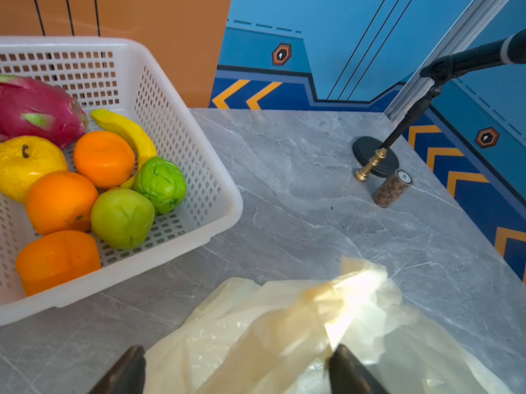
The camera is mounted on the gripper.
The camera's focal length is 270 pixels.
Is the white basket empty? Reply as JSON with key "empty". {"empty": false}
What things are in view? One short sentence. A basket of fruit, a crumpled translucent bag, a black stand, a small cylinder and dark gripper tips are in view.
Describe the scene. A white perforated basket of colorful fruit sits on a gray marbled surface, with a crumpled, translucent yellowish bag in front of it. Farther back are a black stand with a round base and a small cylindrical object. The panels behind are orange and blue, with yellow-orange chevrons.
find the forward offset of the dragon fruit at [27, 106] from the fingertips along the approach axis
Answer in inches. About 11.1 in.
